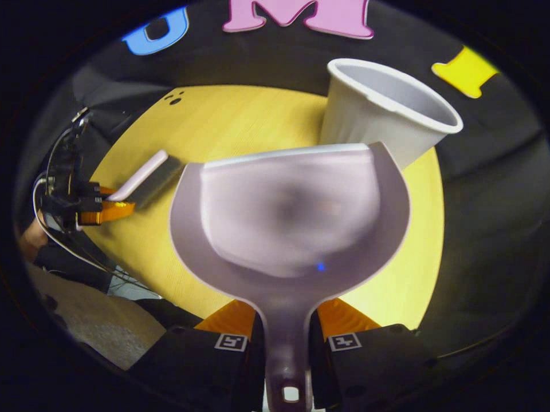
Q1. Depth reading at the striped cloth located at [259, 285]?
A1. I can't find the striped cloth in this picture.

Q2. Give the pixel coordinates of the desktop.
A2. [223, 123]

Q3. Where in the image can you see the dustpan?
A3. [289, 217]

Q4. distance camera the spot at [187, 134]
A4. Around 0.396 m.

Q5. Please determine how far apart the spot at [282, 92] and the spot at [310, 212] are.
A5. Straight line: 0.462 m.

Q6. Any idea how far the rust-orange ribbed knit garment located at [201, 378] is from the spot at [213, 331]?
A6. I'd need a view that shows the rust-orange ribbed knit garment, and this one doesn't.

